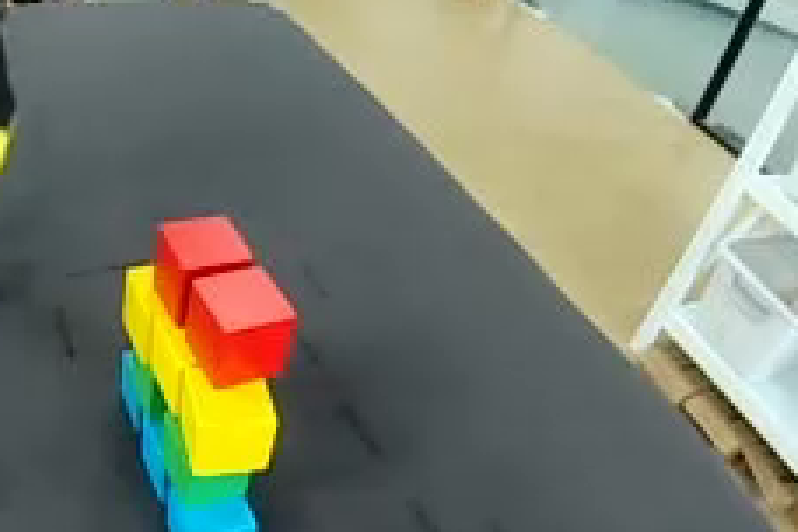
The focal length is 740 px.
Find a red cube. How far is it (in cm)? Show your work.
Pixel: (239, 313)
Edges: (231, 270), (253, 380)
Size in pixels = √((253 − 231)² + (380 − 270)²) = 112 px
Actual size ≈ 4.1 cm
Depth = focal length × actual size ÷ size in pixels = 740 × 4.1 ÷ 112 = 27.1 cm
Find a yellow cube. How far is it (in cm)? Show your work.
Pixel: (232, 425)
Edges: (184, 418), (273, 440)
Size in pixels = √((273 − 184)² + (440 − 418)²) = 92 px
Actual size ≈ 3.4 cm
Depth = focal length × actual size ÷ size in pixels = 740 × 3.4 ÷ 92 = 27.3 cm
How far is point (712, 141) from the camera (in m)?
3.241
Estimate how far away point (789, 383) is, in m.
1.650
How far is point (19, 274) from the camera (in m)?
0.386
